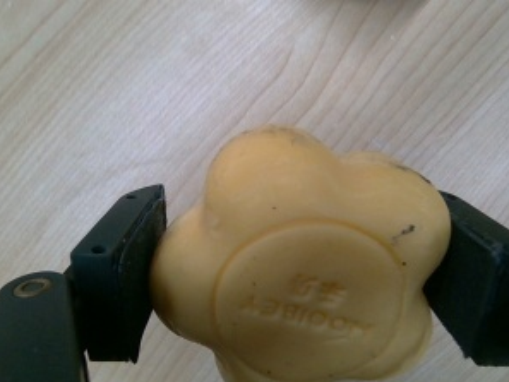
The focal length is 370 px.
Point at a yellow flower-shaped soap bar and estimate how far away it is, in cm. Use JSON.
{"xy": [299, 259], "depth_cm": 6.0}
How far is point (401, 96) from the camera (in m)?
0.156
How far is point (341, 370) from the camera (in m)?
0.070
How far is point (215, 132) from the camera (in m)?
0.159
